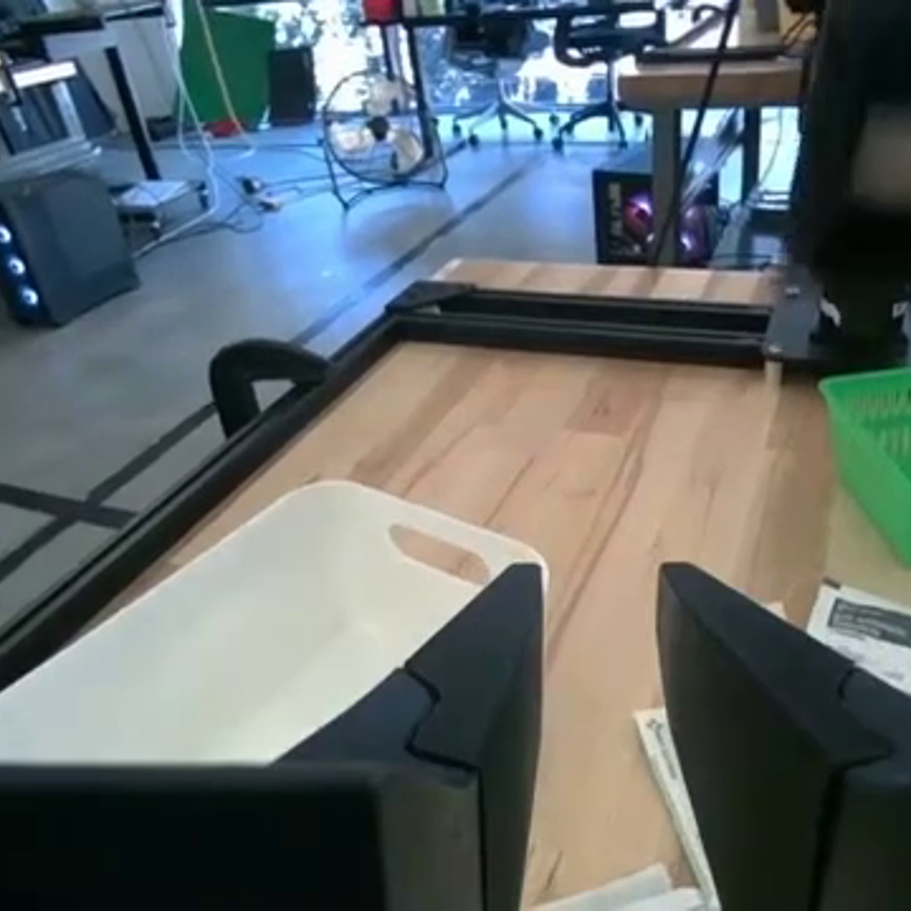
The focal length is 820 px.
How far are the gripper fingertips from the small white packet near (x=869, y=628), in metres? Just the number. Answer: 0.317
